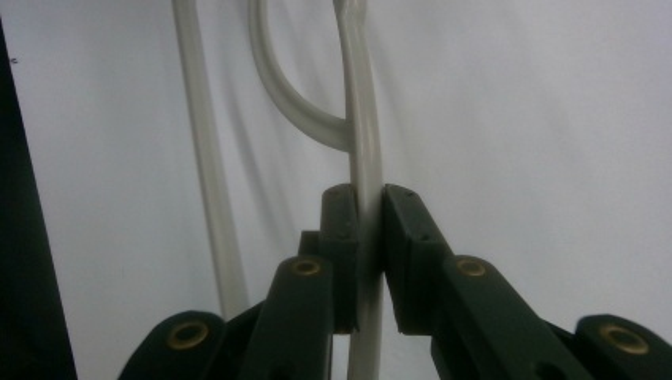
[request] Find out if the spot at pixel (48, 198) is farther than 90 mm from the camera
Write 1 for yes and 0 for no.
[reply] 1
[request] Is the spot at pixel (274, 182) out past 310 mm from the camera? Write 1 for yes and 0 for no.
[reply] 0
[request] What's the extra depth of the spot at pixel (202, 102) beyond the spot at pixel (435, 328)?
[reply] 106 mm.
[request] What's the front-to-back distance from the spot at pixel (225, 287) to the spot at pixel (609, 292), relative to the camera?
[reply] 39 mm.
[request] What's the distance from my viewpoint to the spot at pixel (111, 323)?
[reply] 149 mm.
